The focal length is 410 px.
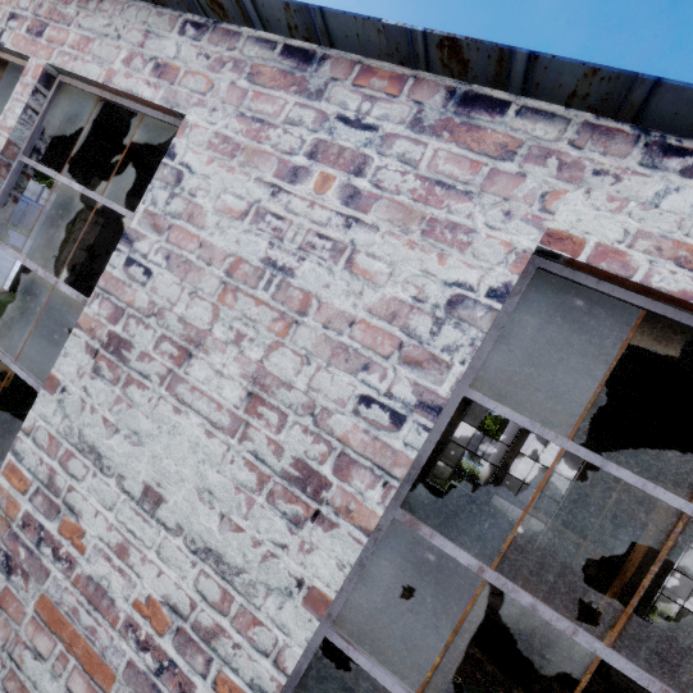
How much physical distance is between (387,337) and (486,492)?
41.4ft

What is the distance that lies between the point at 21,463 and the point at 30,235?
33678mm

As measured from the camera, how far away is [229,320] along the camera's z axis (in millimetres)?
2585

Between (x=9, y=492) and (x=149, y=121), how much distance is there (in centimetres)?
428

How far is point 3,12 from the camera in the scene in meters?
3.84

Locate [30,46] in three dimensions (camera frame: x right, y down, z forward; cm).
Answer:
(-283, -267, 364)

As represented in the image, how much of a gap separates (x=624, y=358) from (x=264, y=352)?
3540 mm

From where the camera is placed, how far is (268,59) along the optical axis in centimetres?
288

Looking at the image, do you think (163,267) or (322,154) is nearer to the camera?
(322,154)

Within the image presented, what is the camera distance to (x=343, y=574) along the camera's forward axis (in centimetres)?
212

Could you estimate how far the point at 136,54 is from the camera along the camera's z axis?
3244mm

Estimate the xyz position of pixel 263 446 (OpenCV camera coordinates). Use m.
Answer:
(-0.50, 0.60, 2.37)

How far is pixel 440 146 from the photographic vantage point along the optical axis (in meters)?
2.43

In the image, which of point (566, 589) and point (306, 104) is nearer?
point (306, 104)

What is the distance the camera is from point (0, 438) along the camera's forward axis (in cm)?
502

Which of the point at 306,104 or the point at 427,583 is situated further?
the point at 427,583

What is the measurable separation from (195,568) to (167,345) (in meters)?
1.41

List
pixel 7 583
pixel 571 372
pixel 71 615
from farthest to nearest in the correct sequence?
pixel 571 372
pixel 7 583
pixel 71 615

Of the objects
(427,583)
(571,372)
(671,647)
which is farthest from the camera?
(671,647)

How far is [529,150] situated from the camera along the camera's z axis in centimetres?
229

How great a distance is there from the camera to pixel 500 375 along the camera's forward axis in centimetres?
881

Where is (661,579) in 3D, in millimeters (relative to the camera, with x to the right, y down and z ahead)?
(6785, 5068, 9037)

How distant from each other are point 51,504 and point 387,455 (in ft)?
7.87
